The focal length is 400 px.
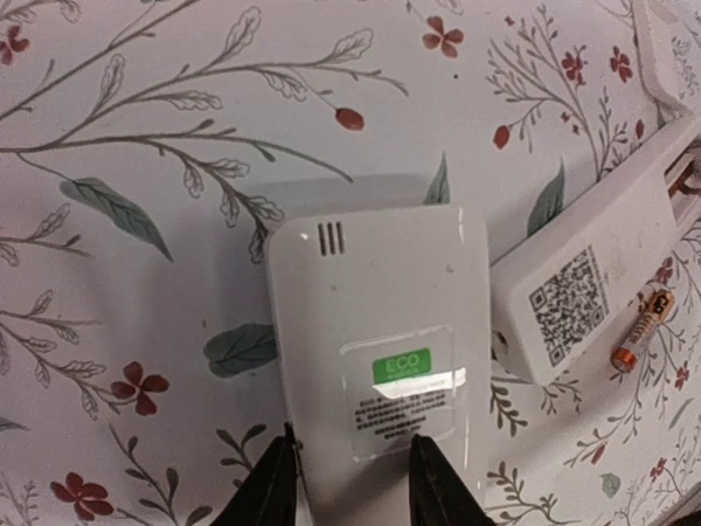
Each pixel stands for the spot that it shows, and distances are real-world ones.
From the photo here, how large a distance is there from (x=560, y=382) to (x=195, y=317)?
0.417ft

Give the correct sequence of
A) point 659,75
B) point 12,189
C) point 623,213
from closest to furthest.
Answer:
point 12,189 < point 623,213 < point 659,75

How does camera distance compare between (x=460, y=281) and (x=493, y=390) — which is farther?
(x=493, y=390)

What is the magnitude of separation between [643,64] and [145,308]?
0.21 metres

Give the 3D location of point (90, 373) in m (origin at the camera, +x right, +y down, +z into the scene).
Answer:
(-0.068, 0.030, 0.087)

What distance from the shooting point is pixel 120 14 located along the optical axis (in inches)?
3.15

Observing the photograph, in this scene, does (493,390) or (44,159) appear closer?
(44,159)

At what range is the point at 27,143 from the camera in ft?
0.25

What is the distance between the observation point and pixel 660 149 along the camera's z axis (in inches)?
4.59

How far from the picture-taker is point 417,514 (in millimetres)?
81

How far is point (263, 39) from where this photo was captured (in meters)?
0.09

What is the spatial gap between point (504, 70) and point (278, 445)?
0.13 metres

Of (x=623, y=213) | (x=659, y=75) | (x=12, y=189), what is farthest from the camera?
(x=659, y=75)

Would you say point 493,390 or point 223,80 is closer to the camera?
point 223,80

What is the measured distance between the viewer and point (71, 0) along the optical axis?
0.245ft

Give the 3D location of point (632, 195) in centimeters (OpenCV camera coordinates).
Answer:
(9.2, -2.1, 10.7)

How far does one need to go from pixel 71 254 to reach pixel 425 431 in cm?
10.1

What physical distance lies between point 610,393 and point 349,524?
124 millimetres

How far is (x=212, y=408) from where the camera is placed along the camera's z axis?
3.83 inches

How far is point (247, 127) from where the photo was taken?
0.307ft

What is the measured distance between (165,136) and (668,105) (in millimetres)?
214

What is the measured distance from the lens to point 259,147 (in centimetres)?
9.5

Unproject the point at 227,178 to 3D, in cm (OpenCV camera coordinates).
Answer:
(-3.0, -2.1, 9.3)
